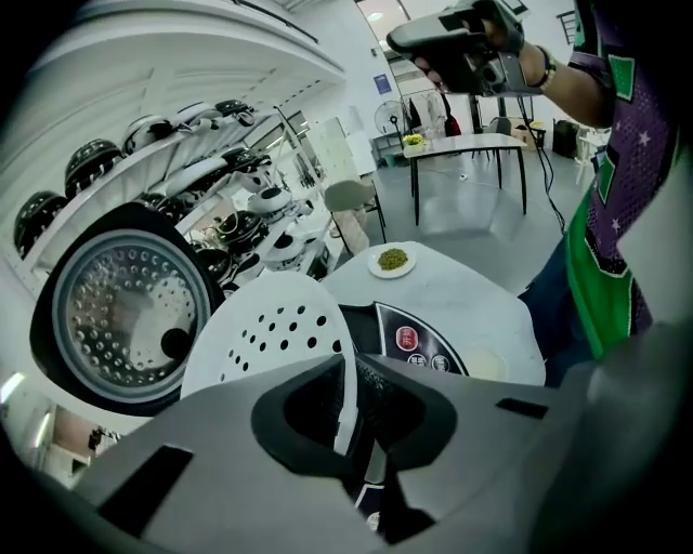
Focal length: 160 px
Query: Ranking the surface at (444, 224) and the surface at (257, 197) by distance from the camera, which comes out farther? Use a full sentence.
Result: In this photo, of the surface at (444, 224) and the surface at (257, 197), the more distant one is the surface at (444, 224).
Query: closest to cam between the surface at (482, 165) and the surface at (454, 153)? Use a full sentence.
Result: Of the surface at (482, 165) and the surface at (454, 153), the shallower in depth is the surface at (454, 153).
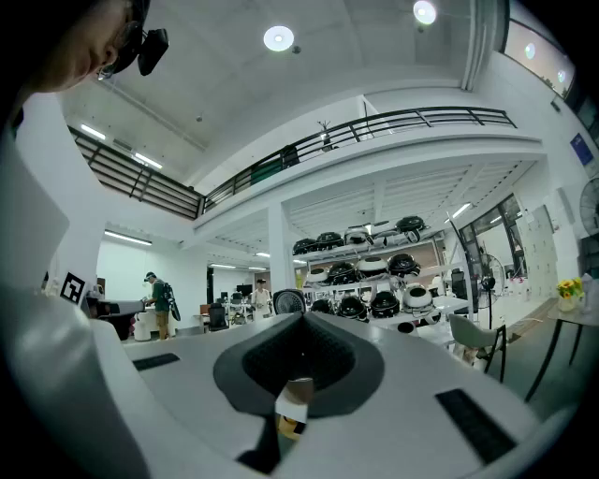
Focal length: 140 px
Query: Ranking the surface at (212, 175) and the surface at (237, 228) by distance from the camera, which comes out farther? Use a full sentence.
Result: In this photo, of the surface at (212, 175) and the surface at (237, 228), the more distant one is the surface at (212, 175).
Query: closest to cam between the surface at (324, 312) and the surface at (239, 217)? Use a full sentence.
Result: Of the surface at (324, 312) and the surface at (239, 217), the shallower in depth is the surface at (324, 312).
